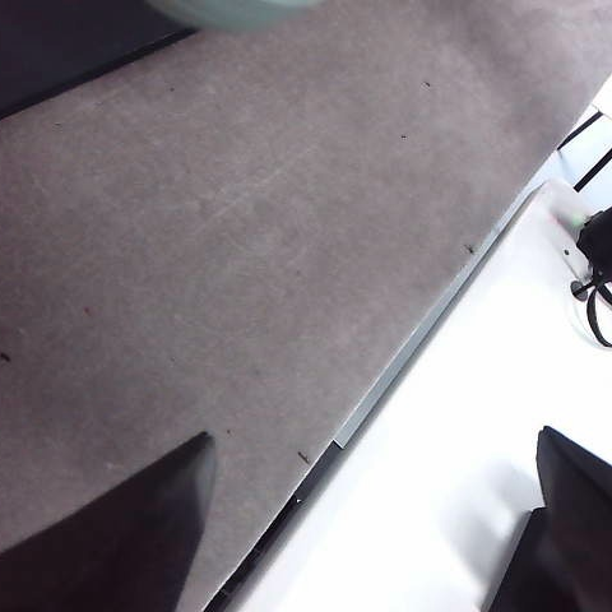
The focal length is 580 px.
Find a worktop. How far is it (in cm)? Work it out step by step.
Pixel: (217, 282)
Endpoints: (61, 95), (395, 350)
Size in pixels = sqrt((395 - 61)^2 + (350 - 95)^2) = 420 px
Physical size: about 25.2 cm
Distance from the camera = focal length * physical size / size in pixels = 580 * 25.2 / 420 = 34.8 cm
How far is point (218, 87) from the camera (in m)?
0.39
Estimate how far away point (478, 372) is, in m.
0.41
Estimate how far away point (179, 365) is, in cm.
31.4
